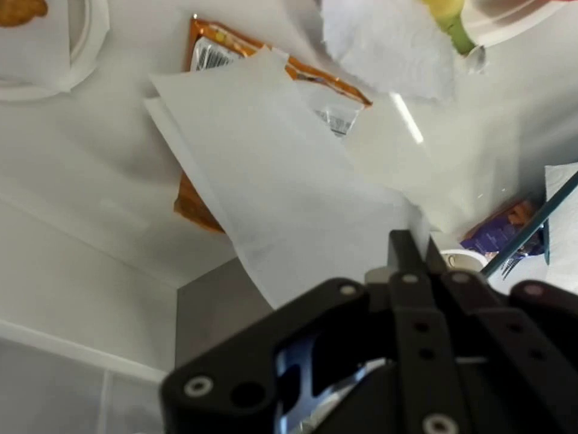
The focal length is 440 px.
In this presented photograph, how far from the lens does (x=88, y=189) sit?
1.297 feet

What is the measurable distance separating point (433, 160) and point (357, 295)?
13.24 inches

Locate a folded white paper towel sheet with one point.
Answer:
(294, 187)

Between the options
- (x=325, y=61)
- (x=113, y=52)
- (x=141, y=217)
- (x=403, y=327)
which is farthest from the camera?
(x=141, y=217)

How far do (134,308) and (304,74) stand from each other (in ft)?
1.023

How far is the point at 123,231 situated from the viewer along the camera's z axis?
44.0 centimetres

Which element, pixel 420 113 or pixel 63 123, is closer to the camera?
pixel 63 123

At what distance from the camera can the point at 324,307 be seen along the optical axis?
0.110m

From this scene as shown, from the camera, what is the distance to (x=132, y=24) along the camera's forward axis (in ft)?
0.969

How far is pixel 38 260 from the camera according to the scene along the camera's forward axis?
1.350ft

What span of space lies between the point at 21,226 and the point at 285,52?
27.6 cm

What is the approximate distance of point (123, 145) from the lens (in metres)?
0.364

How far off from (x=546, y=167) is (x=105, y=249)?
43.0cm

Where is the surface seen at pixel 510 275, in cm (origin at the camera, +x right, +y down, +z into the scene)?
(30.5, 8.0, 58.3)

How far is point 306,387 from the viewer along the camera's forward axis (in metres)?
0.107

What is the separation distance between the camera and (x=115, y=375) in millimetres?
445

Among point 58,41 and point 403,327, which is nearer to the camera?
point 403,327

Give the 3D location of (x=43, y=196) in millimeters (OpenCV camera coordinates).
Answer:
(-207, -17, 397)
